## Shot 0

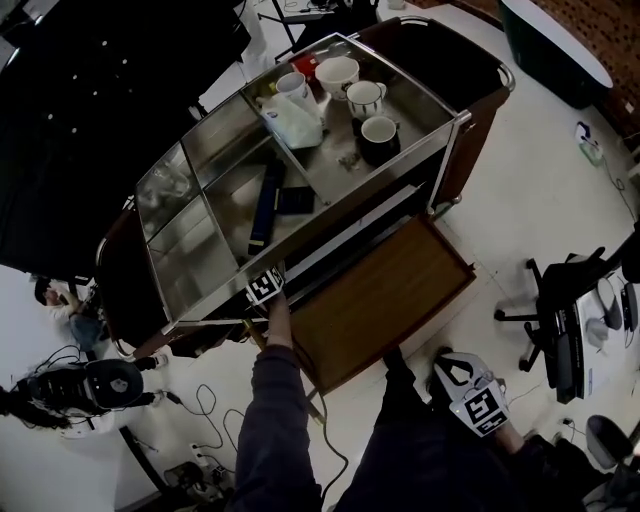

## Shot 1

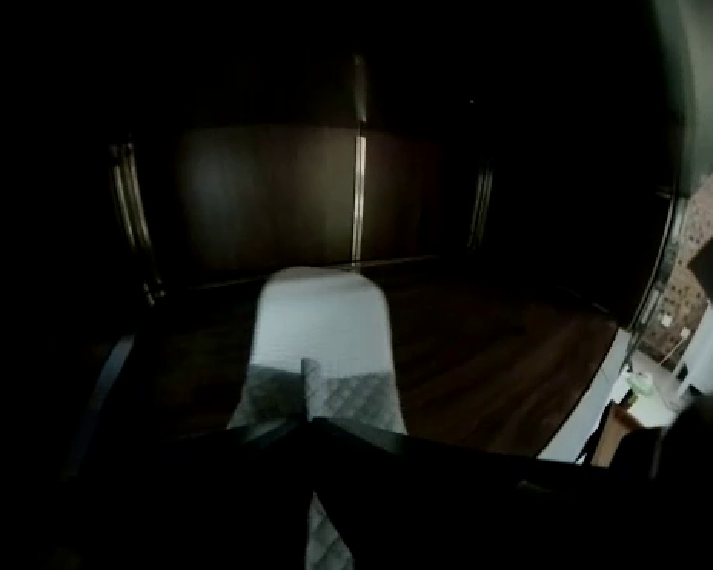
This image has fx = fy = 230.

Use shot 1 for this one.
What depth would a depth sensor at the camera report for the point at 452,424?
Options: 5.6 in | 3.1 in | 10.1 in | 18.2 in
5.6 in
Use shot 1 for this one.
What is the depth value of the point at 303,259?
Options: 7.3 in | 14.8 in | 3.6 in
14.8 in
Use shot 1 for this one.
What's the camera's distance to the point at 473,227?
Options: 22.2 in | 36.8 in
22.2 in
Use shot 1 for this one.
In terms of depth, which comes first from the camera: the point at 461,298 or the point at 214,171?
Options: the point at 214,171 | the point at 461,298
the point at 214,171
